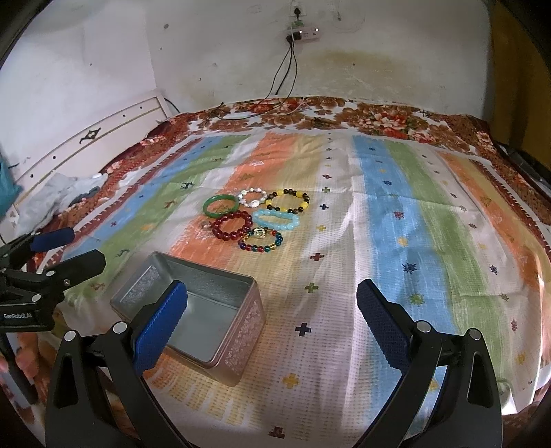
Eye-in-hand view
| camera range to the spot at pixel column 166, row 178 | 55 centimetres |
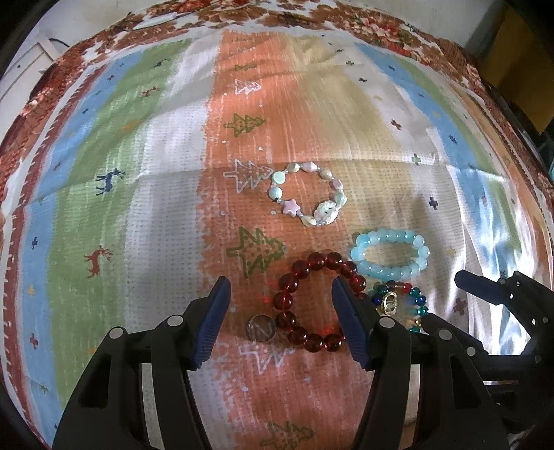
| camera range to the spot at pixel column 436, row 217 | 18 centimetres |
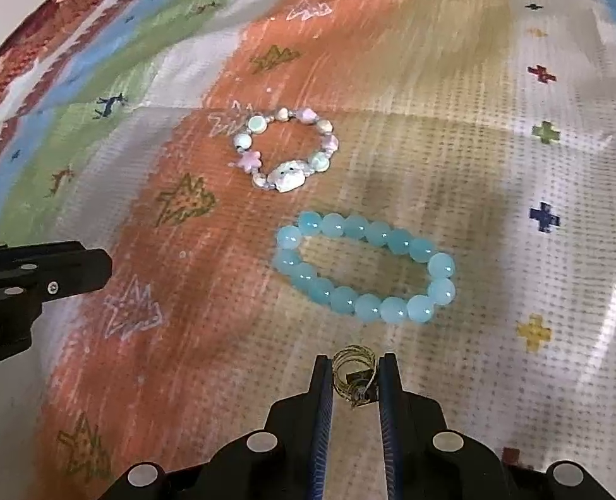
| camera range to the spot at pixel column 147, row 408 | 16 centimetres |
